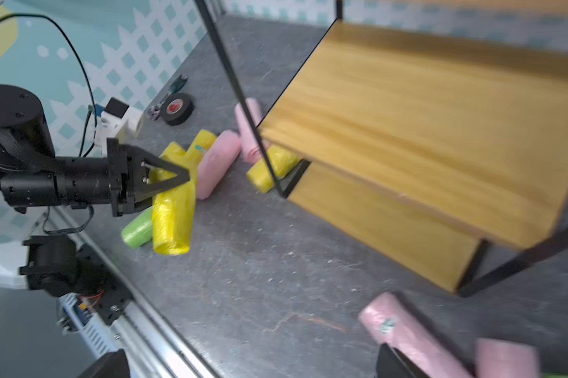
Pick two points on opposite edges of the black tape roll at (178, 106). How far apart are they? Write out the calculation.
Physical size ≈ 8.8 cm
Opposite edges: (164, 120), (189, 95)
Size in pixels = √((189 − 164)² + (120 − 95)²) = 35 px
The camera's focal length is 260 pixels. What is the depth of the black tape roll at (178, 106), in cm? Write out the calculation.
Depth = focal length × physical size ÷ size in pixels = 260 × 8.8 ÷ 35 = 65.4 cm
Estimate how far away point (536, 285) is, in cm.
32.8
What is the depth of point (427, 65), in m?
0.291
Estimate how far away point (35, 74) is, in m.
0.568
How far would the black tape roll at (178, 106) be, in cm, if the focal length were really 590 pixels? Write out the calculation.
Depth = focal length × physical size ÷ size in pixels = 590 × 8.8 ÷ 35 = 148.3 cm
